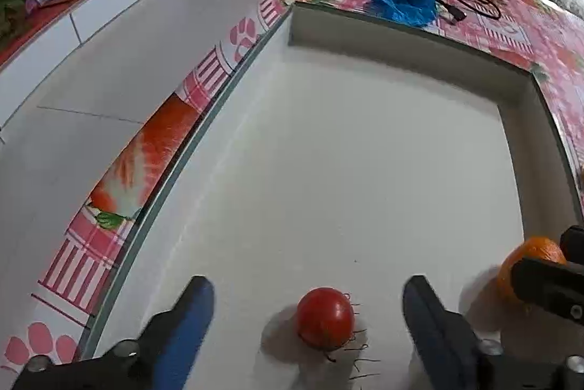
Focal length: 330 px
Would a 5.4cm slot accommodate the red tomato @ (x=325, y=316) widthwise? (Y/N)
Y

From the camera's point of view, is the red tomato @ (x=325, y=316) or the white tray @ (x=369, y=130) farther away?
The white tray

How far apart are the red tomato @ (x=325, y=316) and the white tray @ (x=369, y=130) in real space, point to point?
127mm

